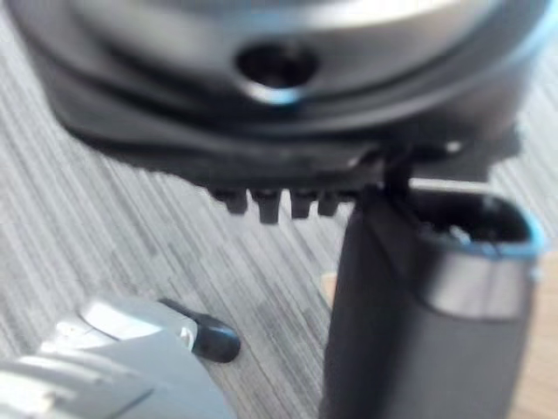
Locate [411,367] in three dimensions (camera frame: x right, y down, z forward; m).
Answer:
(0.019, 0.022, 0.041)

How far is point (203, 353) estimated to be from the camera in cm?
47.2

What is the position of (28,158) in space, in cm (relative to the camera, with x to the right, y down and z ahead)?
(-47.9, -12.6, 46.9)

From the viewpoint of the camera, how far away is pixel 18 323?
0.43 metres

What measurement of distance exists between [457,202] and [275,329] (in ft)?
1.83

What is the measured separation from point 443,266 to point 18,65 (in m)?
0.78

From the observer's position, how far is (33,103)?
486 mm

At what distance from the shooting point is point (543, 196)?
0.83 m

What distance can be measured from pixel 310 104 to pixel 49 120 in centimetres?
66.7

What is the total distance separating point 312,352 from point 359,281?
0.59 m

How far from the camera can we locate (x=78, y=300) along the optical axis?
1.504 feet

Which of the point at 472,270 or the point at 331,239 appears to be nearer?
the point at 472,270

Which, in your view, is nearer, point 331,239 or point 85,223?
point 85,223

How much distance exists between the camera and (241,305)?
54.3 cm

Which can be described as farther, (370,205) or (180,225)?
(180,225)

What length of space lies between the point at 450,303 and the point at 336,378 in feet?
0.10

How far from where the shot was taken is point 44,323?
440mm

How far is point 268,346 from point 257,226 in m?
0.26

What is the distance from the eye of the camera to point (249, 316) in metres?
0.55

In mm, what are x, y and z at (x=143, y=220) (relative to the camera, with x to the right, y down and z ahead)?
(-288, -12, 511)

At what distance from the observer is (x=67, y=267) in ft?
1.51
